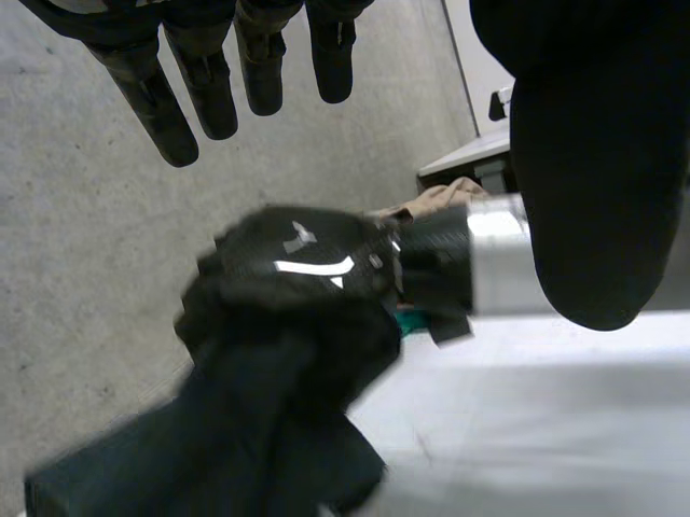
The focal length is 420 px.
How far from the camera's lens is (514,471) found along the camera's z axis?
34.2cm

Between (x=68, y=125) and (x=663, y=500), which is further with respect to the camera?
(x=68, y=125)

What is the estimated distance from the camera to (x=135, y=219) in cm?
73.5

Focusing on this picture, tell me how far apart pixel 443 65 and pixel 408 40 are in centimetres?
45.2

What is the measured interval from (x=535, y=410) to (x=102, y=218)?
0.682 meters

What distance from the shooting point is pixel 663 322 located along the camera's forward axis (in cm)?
45.5

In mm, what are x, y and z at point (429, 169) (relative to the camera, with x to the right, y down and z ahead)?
(348, -386, 1764)

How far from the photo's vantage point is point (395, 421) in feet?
1.496

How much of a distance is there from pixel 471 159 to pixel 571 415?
1.430 metres

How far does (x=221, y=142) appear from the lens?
924 mm

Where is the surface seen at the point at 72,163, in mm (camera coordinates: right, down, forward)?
(-432, -157, 664)

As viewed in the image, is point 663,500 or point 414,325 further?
point 414,325

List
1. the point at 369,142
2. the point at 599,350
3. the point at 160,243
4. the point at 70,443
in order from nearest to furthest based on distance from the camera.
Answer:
the point at 599,350 → the point at 70,443 → the point at 160,243 → the point at 369,142

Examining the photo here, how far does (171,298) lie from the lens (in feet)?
2.529

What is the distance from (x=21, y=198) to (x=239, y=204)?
16.27 inches

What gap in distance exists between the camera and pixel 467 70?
2461 mm

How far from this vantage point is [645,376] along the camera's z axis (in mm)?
391

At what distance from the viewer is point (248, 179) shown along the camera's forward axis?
975 mm

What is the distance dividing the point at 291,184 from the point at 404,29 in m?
1.251

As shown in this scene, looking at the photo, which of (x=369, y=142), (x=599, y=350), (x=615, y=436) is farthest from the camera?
(x=369, y=142)

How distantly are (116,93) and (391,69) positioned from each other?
4.084ft

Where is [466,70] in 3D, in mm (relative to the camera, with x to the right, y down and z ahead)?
(703, -1122, 2461)

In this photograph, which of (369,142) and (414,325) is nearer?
(414,325)
